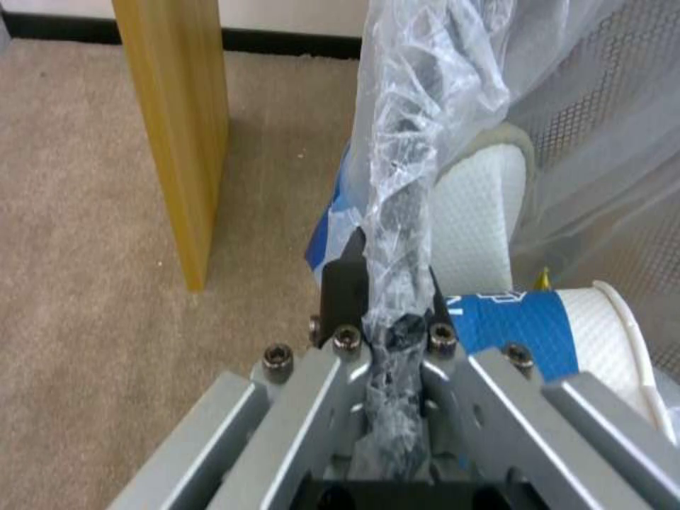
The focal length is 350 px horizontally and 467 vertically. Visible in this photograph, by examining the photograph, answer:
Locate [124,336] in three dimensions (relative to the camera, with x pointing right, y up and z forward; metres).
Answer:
(-0.323, -0.091, 0.511)

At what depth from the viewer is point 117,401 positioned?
0.461 meters

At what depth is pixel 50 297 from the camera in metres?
0.529

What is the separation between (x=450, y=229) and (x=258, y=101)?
78.2 centimetres

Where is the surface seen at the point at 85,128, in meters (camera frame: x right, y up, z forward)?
(-0.557, 0.205, 0.746)

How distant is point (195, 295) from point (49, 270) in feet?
0.784

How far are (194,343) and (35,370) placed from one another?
20.7cm

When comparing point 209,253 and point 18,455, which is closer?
point 18,455

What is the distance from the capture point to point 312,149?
0.780 m

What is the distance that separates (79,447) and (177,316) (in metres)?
0.170

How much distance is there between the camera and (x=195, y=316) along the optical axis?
0.539m

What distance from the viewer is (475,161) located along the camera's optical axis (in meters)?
0.165

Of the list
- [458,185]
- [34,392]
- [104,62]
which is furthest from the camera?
[104,62]

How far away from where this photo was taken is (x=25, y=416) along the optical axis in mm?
439

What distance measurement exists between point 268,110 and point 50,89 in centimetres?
50.6

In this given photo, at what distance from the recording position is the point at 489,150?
0.166m

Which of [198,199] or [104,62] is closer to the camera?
[198,199]

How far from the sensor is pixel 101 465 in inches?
16.56

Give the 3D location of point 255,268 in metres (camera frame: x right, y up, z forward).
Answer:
(-0.148, -0.018, 0.597)

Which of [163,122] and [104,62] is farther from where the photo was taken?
[104,62]

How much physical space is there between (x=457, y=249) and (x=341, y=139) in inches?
26.28

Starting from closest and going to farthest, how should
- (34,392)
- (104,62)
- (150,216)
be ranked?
(34,392) → (150,216) → (104,62)

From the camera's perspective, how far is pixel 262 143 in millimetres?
776
